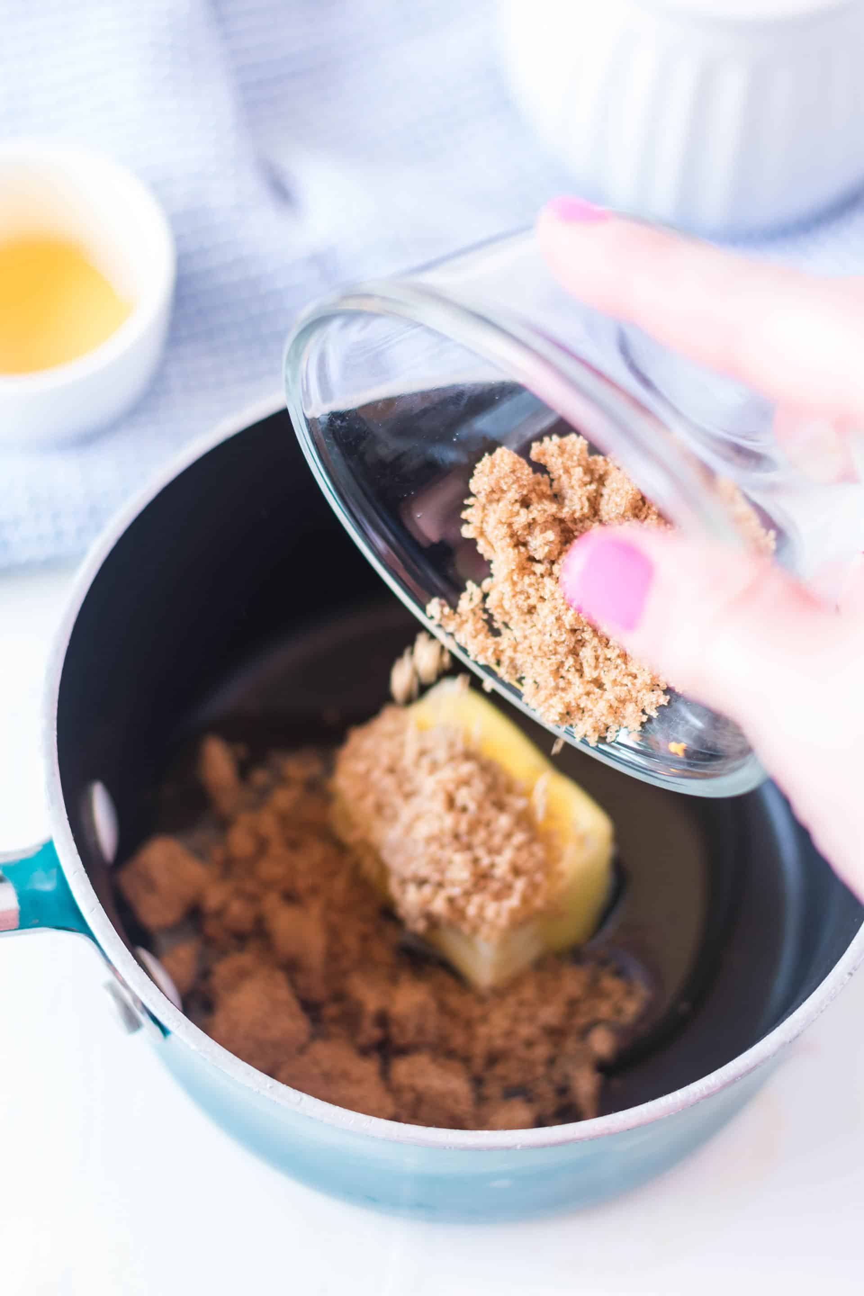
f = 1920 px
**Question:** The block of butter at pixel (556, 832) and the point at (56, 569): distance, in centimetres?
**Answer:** 12.5

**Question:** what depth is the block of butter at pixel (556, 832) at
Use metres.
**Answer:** 0.363

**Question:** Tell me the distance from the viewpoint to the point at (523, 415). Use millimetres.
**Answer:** 324

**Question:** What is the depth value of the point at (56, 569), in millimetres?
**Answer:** 410

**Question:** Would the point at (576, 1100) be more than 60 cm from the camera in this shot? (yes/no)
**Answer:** no

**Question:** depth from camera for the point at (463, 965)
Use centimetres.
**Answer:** 36.7

